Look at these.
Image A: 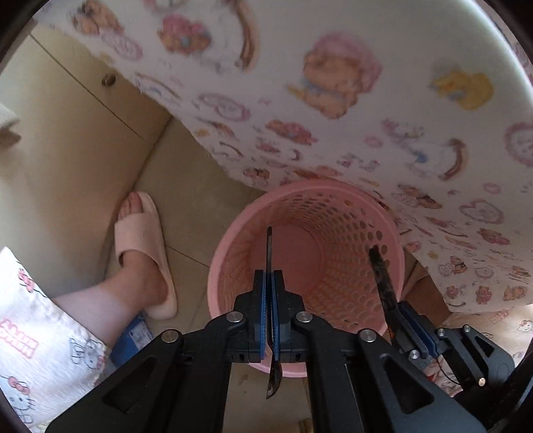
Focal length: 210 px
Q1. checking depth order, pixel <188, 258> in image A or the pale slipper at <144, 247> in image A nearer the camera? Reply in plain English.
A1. The pale slipper at <144, 247> in image A is the nearer one.

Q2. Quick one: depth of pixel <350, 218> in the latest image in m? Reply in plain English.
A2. Roughly 0.274 meters.

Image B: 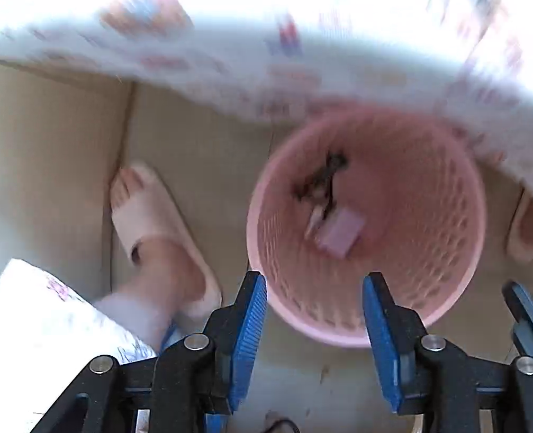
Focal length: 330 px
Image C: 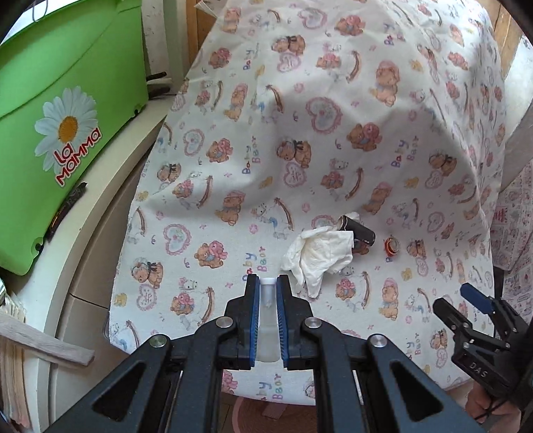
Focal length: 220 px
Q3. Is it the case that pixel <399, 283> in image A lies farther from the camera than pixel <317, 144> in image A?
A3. Yes.

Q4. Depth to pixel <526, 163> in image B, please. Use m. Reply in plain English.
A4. 0.266 meters.

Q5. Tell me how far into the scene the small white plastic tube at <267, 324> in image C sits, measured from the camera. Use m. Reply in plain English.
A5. 0.114 meters or so.

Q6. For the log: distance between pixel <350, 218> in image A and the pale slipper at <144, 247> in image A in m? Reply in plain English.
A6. It's about 0.349 meters.

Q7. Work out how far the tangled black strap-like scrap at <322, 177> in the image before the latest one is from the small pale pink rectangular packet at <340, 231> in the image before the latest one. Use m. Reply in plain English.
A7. Just about 0.085 meters.

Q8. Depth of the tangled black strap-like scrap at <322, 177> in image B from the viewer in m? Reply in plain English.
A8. 0.483 meters from the camera.

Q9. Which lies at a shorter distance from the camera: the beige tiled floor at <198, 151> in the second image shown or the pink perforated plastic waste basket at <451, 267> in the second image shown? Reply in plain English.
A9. The pink perforated plastic waste basket, I think.

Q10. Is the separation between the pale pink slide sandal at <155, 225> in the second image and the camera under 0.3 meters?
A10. No.

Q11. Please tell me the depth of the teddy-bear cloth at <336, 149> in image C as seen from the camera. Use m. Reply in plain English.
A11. Estimated at 0.189 meters.

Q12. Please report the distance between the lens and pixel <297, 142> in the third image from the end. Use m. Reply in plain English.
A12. Estimated at 0.132 meters.

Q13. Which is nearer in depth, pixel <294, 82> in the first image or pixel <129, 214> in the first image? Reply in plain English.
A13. Pixel <294, 82> in the first image sits closer.

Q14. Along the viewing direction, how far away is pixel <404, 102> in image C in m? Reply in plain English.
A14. Somewhere near 0.143 meters.

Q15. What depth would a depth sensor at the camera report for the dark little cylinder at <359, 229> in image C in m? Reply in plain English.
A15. Depth: 0.203 meters.

